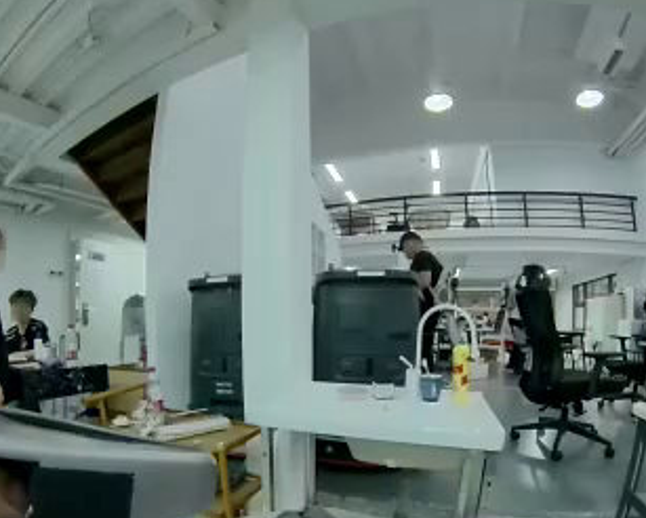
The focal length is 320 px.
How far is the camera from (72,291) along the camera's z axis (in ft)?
11.559

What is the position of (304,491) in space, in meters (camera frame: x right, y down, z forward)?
(-0.075, 0.967, 1.092)

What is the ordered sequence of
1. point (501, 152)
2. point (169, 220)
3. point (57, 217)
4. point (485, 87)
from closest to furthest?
point (169, 220), point (57, 217), point (485, 87), point (501, 152)

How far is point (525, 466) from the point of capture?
1339 mm

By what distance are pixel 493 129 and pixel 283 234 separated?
20.530ft

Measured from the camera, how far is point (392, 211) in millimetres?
6905

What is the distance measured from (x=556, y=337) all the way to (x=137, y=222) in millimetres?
3802

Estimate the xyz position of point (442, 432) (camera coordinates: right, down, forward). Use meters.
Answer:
(0.307, 0.414, 0.678)

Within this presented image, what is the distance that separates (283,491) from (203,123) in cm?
221.5

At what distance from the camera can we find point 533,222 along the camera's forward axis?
5871 millimetres

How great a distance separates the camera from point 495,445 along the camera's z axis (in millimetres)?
627

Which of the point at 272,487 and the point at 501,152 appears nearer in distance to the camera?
the point at 272,487

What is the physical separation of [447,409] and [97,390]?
175.5 cm

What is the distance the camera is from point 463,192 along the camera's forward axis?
250.49 inches

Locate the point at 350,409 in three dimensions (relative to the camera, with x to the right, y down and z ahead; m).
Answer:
(0.090, 0.465, 0.913)

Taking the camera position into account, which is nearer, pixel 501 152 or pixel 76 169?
pixel 76 169

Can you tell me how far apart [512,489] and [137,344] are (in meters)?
3.186

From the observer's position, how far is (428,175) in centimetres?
660.9

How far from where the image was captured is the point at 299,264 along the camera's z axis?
50.91 inches

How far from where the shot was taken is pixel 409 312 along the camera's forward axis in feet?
5.070

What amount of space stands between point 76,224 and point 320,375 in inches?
162.01

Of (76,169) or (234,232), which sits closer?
(234,232)

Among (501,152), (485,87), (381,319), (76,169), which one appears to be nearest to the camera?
(381,319)
